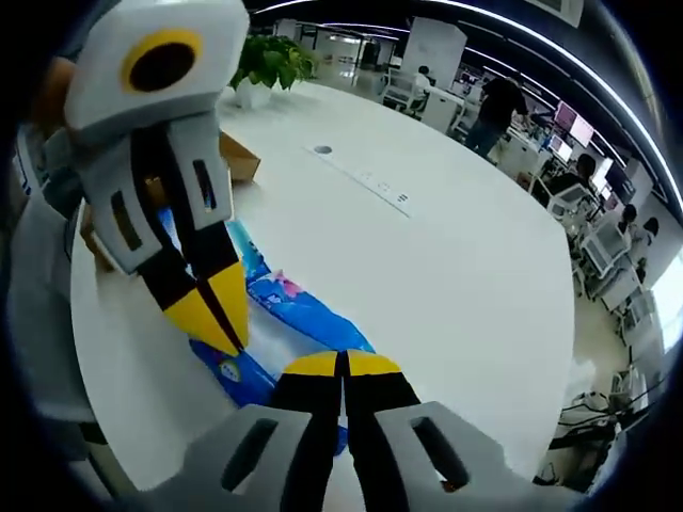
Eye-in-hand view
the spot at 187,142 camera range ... 0.079 m
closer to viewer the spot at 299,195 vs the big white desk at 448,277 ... The big white desk at 448,277
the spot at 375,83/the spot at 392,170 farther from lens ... The spot at 375,83
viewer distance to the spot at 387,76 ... 2.511 m
